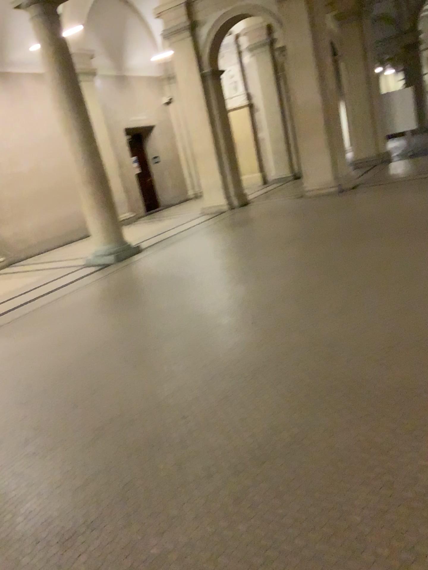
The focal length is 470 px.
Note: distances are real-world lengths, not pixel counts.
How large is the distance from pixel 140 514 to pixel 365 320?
213cm

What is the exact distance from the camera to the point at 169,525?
1.91 meters

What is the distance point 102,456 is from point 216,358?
114cm

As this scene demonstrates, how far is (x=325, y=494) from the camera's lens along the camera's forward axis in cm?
189

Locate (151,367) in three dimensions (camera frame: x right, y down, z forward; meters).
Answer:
(-0.45, 0.65, 3.49)

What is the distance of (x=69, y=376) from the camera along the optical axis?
3.66m

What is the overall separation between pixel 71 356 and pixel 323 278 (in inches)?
96.2

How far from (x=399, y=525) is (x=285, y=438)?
0.70 m

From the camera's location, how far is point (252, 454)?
2234mm

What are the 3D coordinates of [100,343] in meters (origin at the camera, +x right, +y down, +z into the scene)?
(-1.01, 0.58, 4.27)

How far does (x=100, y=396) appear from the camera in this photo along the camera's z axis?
10.5 ft

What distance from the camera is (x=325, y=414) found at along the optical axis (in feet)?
7.93

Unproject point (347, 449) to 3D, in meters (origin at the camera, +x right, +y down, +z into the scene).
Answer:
(0.60, 0.76, 2.11)

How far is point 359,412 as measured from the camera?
237 cm

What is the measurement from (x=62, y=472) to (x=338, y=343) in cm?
187

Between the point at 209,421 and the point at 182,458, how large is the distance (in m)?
0.32

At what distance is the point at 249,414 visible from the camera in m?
2.58

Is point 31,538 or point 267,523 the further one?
point 31,538

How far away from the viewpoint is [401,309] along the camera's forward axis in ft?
11.5
